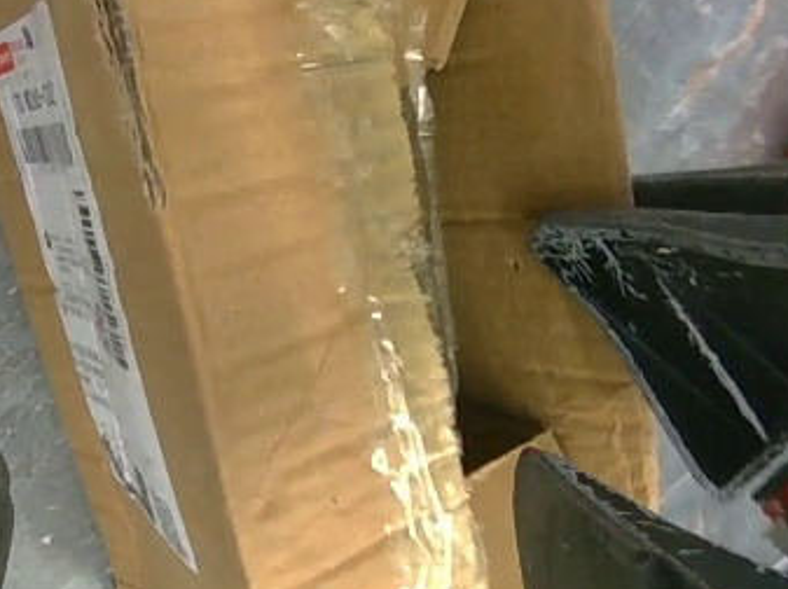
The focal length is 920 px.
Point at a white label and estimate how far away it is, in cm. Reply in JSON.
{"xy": [22, 57], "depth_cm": 19.9}
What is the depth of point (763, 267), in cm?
18.4
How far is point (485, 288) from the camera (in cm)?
26.6
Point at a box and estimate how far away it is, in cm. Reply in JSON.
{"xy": [199, 33], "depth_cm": 15.9}
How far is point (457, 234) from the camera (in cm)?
26.7
